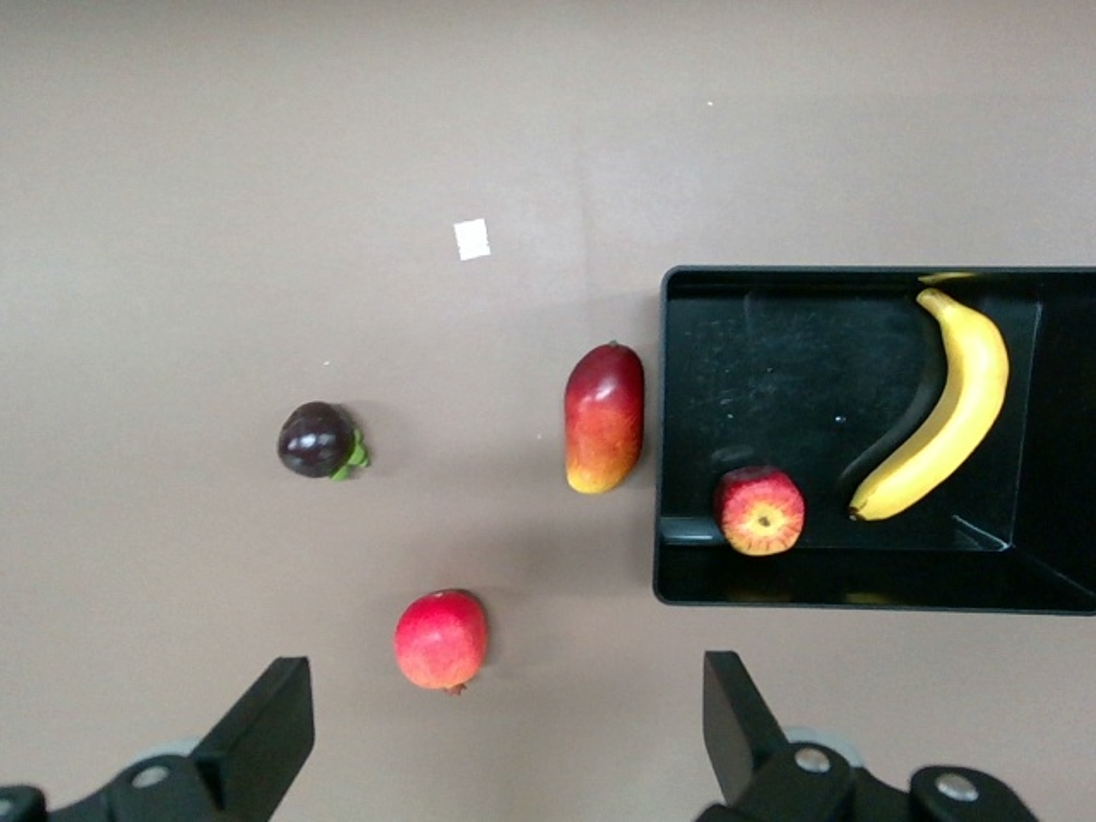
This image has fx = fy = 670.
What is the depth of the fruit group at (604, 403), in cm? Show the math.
True size ≈ 11.6 cm
Opposite edges: (604, 345), (604, 492)
Apparent size = 492 - 345 = 147 px
Depth = focal length × true size / apparent size = 670 × 11.6 / 147 = 52.9 cm
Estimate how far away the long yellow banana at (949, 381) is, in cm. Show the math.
True size ≈ 15.5 cm
Opposite edges: (909, 506), (972, 311)
Apparent size = √((972 - 909)² + (506 - 311)²) = 205 px
Depth = focal length × true size / apparent size = 670 × 15.5 / 205 = 50.7 cm
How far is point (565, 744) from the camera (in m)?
0.611
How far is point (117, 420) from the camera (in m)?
0.584
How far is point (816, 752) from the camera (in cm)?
10.6
